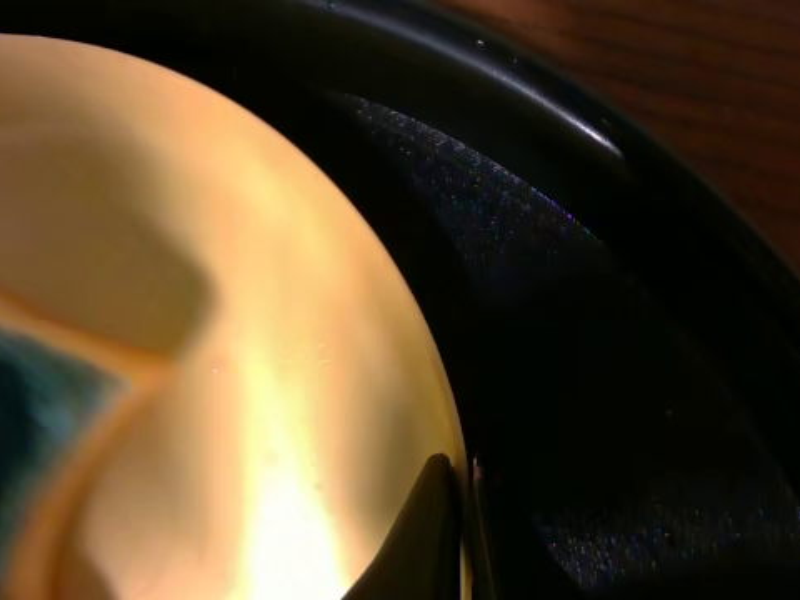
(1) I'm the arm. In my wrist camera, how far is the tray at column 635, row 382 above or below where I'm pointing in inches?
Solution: 0.3 up
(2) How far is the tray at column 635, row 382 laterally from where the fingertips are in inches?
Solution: 1.6 to the right
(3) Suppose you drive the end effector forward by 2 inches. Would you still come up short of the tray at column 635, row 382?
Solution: no
